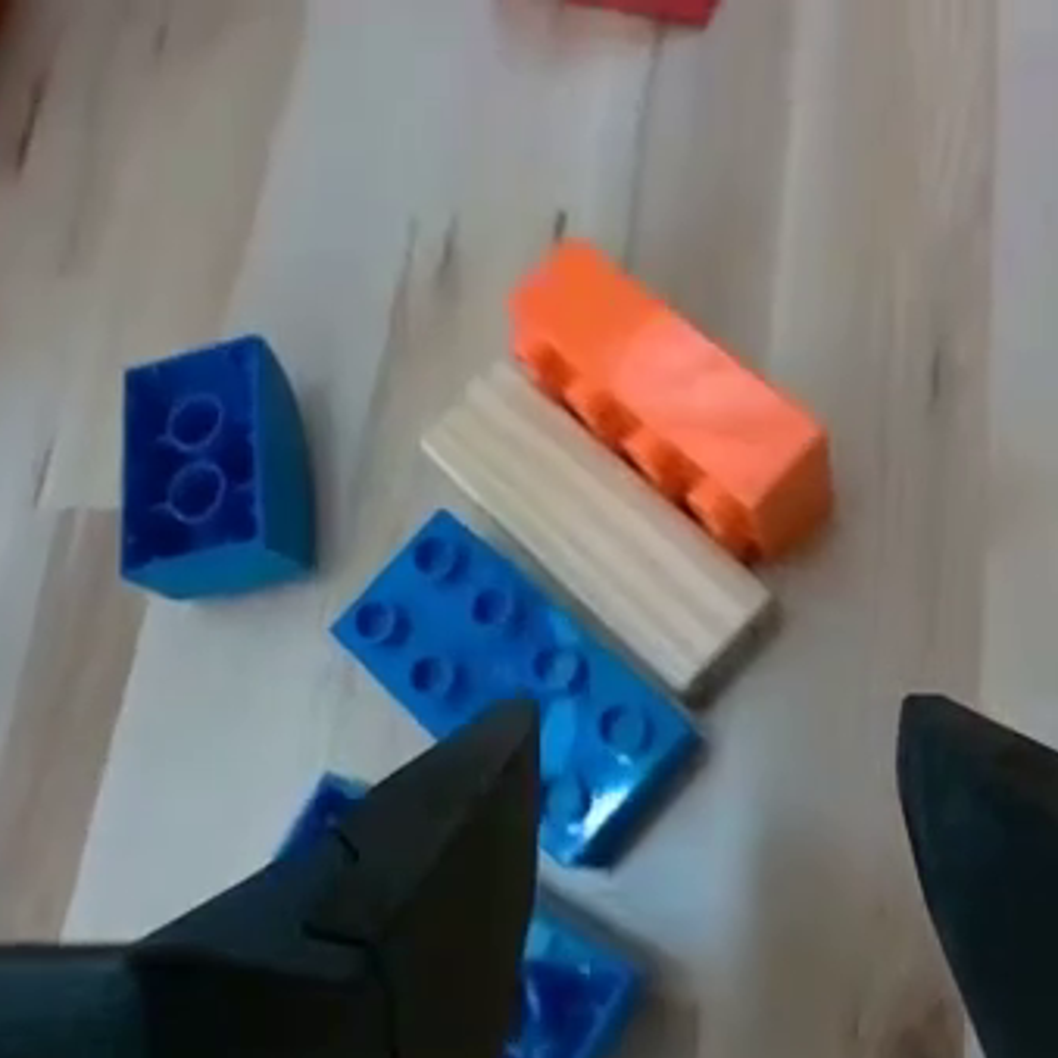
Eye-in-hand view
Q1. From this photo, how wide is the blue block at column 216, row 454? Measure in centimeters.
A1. 3.7 centimetres.

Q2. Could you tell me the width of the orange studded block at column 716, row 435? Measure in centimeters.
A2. 2.5 centimetres.

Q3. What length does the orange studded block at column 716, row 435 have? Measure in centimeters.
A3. 7.2 centimetres.

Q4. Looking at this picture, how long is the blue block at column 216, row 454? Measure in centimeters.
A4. 5.3 centimetres.

